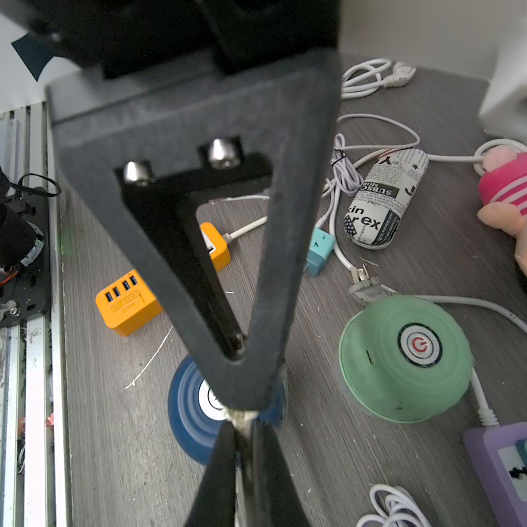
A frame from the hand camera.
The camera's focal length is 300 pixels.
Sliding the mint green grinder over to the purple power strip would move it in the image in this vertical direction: down.
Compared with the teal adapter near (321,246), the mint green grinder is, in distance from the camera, closer.
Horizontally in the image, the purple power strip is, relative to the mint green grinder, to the right.
